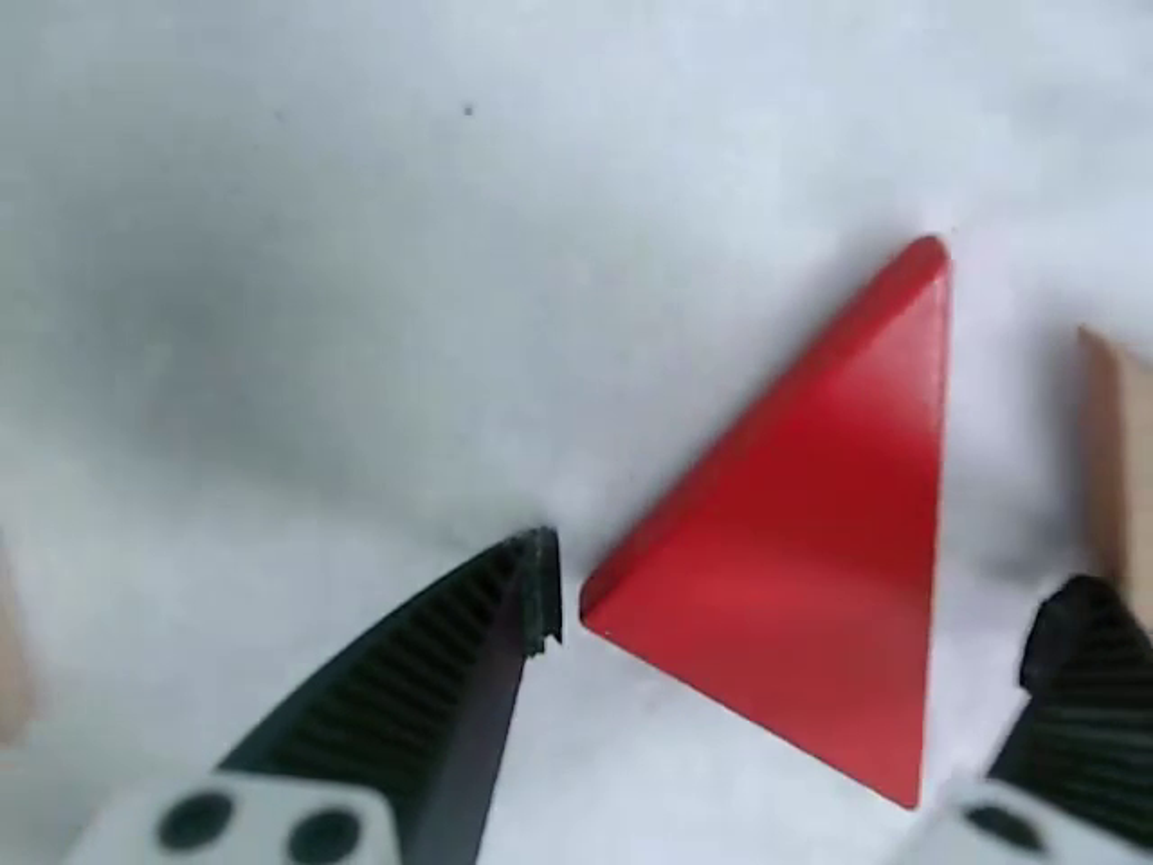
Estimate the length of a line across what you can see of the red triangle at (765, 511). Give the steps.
Physical span ≈ 3.9 cm
Opposite edges: (657, 504), (937, 523)
Apparent span = √((937 - 657)² + (523 - 504)²) = 281 px
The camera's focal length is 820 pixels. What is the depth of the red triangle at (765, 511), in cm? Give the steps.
Depth = focal length · physical span / apparent span = 820 · 3.9 / 281 = 11.4 cm
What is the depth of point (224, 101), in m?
0.100
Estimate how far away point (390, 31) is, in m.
0.095
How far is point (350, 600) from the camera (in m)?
0.143
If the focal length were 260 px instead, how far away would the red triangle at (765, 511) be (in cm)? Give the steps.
Depth = focal length · physical span / apparent span = 260 · 3.9 / 281 = 3.6 cm
